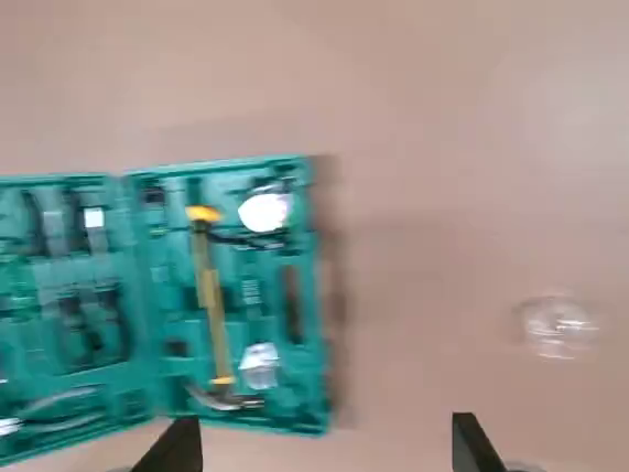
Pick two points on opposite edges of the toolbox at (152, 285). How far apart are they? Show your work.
True size ≈ 32.8 cm
Opposite edges: (144, 170), (163, 414)
Size in the image = √((163 − 144)² + (414 − 170)²) = 245 px
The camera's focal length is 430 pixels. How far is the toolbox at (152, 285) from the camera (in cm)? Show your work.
Depth = focal length × true size / size in the image = 430 × 32.8 / 245 = 57.6 cm
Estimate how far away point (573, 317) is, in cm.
46.7
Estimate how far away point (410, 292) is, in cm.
51.2
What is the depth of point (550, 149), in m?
0.44
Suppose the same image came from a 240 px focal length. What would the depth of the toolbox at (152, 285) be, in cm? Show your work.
Depth = focal length × true size / size in the image = 240 × 32.8 / 245 = 32.1 cm
